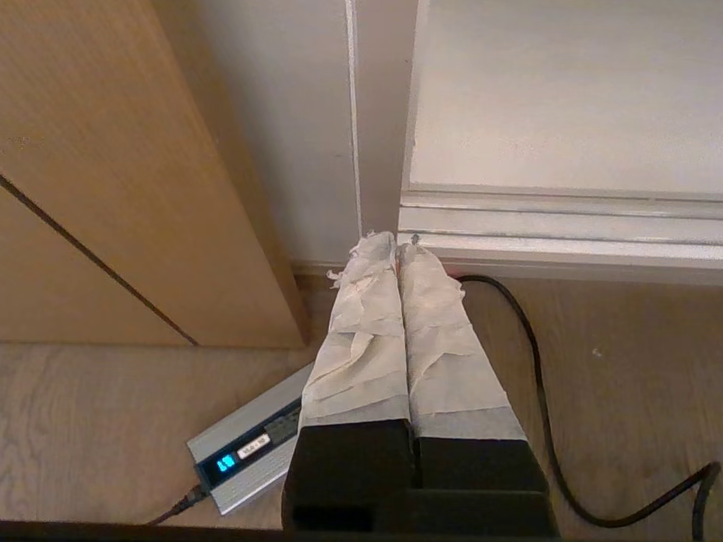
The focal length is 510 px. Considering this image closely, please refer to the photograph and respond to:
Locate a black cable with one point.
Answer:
(537,377)

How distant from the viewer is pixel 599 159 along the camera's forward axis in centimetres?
76.9

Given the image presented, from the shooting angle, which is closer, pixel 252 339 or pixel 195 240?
pixel 195 240

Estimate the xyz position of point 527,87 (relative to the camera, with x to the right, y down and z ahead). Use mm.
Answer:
(264, -293, 824)

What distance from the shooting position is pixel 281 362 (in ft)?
2.381

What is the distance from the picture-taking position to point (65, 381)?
2.368 feet

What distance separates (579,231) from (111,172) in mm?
620

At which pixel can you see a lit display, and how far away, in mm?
[245,459], 622 mm

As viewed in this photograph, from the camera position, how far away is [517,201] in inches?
29.39

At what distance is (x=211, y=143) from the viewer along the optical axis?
0.293 m

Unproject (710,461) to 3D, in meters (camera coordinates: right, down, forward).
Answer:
(0.450, 0.247, 0.670)

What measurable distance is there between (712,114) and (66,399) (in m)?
1.053

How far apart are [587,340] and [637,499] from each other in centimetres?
21.0

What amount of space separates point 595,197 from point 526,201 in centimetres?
10.1

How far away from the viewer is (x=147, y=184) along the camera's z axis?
0.332 m

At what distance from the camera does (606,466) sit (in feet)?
2.185

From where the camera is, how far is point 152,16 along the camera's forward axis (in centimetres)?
21.5
